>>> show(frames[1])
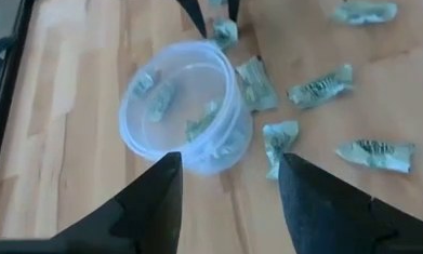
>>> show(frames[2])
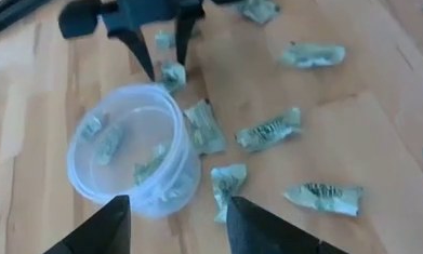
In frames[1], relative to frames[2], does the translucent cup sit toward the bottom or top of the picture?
Top.
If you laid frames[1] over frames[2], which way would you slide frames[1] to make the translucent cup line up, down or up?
Down.
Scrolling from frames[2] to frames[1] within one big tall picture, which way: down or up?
Down.
